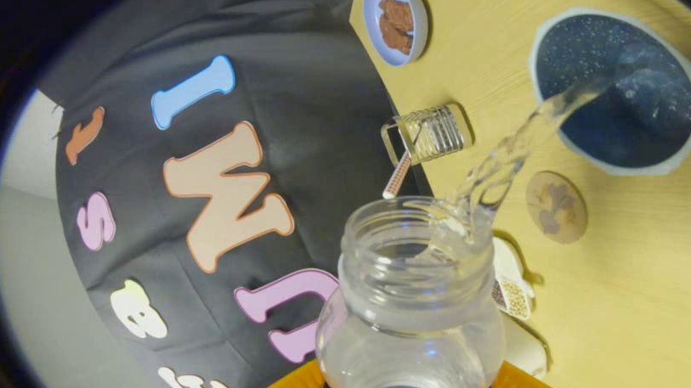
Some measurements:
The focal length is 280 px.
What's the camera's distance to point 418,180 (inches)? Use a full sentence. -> Point 418,180 is at a depth of 27.5 in.
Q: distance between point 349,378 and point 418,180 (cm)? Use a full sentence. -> Taking depth into account, point 349,378 and point 418,180 are 66.2 cm apart.
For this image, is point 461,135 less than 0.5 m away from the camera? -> Yes
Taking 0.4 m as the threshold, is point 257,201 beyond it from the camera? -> Yes
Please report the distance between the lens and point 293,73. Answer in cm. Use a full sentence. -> Point 293,73 appears at a camera distance of 69.4 cm.
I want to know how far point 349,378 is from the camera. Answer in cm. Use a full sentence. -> Point 349,378 lies at roughly 7.3 cm from the camera.
